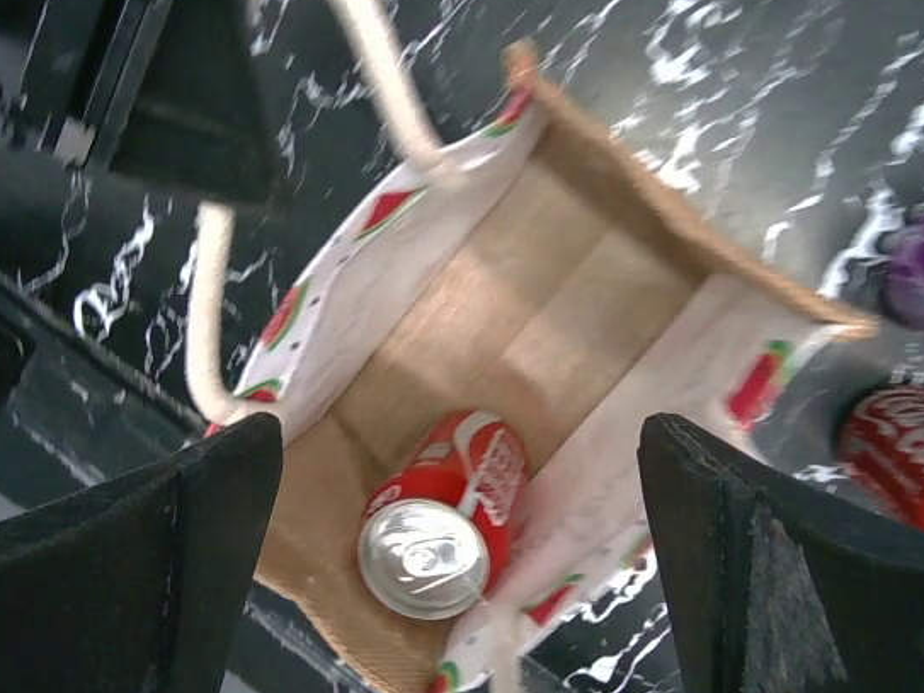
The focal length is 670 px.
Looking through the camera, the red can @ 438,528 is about 11 in away.
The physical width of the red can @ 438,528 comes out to 2 in.
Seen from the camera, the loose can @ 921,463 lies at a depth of 11 in.
